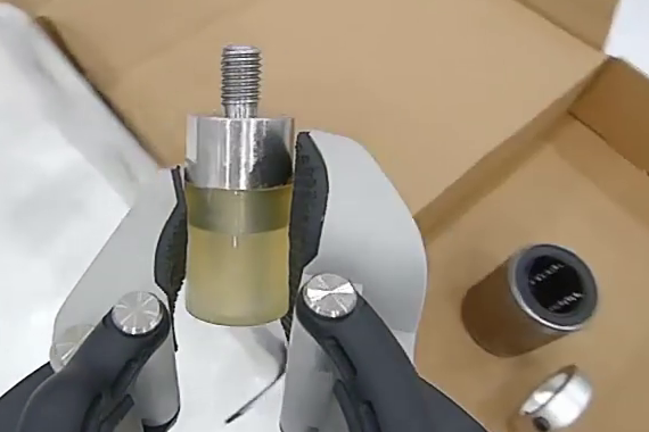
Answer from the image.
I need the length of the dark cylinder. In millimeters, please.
80 mm.
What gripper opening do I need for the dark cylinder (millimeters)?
48 mm.
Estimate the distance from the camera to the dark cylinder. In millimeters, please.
307 mm.
